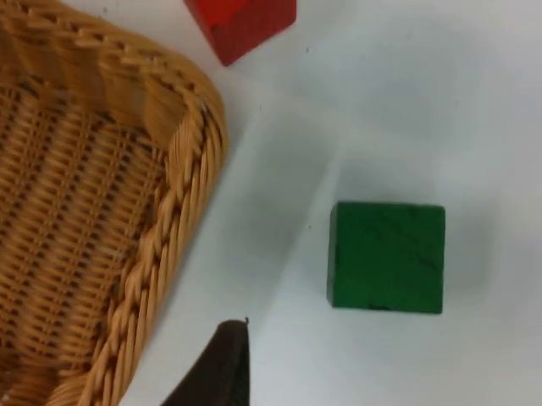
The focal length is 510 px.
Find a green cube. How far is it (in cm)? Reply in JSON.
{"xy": [385, 256], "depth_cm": 23.4}
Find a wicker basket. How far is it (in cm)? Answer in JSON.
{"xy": [183, 211], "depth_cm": 22.1}
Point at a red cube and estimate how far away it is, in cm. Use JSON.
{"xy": [241, 21], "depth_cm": 25.5}
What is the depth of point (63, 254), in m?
0.276
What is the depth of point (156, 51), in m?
0.229
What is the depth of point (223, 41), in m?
0.264
